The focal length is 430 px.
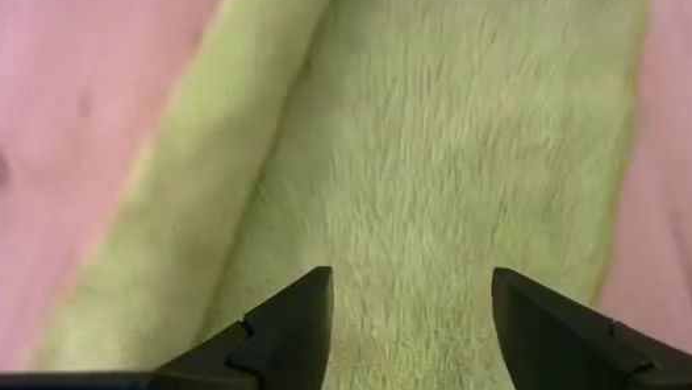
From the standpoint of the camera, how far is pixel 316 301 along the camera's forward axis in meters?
0.085

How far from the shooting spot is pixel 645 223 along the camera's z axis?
157 millimetres

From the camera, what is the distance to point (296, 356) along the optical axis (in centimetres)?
7.3

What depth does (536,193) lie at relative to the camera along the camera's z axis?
161 millimetres

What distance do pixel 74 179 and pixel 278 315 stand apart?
12.6cm

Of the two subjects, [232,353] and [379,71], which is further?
[379,71]

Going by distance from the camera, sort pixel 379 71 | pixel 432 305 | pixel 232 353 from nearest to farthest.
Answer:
pixel 232 353
pixel 432 305
pixel 379 71

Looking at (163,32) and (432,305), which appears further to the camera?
(163,32)

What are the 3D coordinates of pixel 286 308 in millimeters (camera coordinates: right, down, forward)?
(-11, 21, 80)

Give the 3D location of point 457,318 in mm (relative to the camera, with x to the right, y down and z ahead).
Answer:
(39, 43, 145)

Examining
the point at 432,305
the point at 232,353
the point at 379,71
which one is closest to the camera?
the point at 232,353

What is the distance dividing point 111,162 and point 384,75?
11.1 centimetres

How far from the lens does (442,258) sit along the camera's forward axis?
0.152 m

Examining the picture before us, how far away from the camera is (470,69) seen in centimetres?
17.9

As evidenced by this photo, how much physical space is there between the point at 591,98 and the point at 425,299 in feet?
0.369

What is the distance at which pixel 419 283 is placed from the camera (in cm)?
14.9

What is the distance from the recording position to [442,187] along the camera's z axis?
6.35 inches

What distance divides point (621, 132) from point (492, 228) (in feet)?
0.237

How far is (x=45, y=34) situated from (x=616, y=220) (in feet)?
0.792

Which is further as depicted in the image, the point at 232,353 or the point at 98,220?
the point at 98,220

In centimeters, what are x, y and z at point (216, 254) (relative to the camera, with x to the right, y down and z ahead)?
(-4.1, 1.9, 13.9)

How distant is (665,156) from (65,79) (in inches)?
9.63

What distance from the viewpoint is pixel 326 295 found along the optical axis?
0.306 feet
